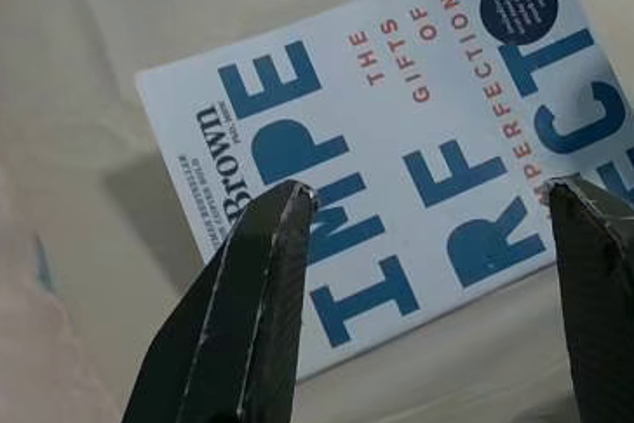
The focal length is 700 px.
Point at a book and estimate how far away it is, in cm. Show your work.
Location: (427, 103)
Edge pixels: (196, 237), (603, 50)
Size in pixels = sqrt((603 - 196)^2 + (237 - 50)^2) = 448 px
True size: about 20.4 cm
Distance from the camera = focal length * true size / size in pixels = 700 * 20.4 / 448 = 31.9 cm
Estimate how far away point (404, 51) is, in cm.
33.2
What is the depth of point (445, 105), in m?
0.326
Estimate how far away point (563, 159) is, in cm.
32.4
